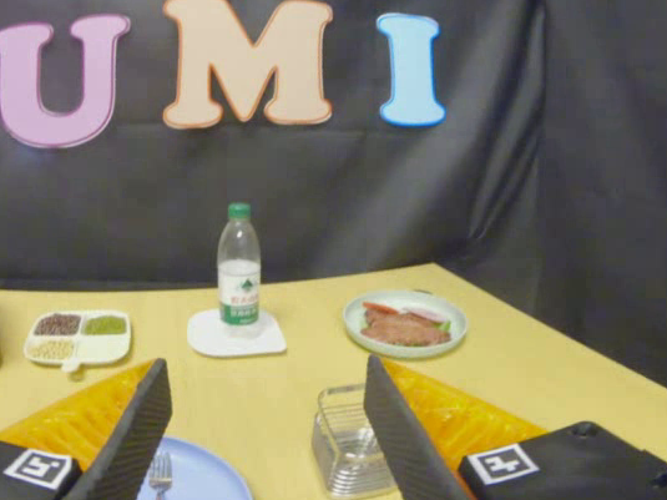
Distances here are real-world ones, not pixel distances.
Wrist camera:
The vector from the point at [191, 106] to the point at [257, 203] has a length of twenty-six centimetres.
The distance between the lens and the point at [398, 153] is ninety centimetres.
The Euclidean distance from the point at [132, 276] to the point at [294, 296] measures thirty-five centimetres.
